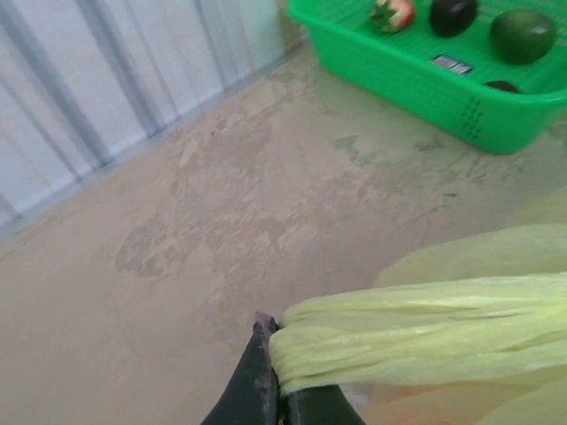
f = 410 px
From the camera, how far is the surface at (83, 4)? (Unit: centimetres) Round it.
43 centimetres
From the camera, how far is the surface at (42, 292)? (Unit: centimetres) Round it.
41 centimetres
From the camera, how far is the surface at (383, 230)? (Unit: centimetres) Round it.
39 centimetres
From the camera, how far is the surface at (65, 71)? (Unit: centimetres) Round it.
46 centimetres
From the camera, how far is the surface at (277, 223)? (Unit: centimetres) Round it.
42 centimetres
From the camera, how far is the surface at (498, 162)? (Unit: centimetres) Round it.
42 centimetres
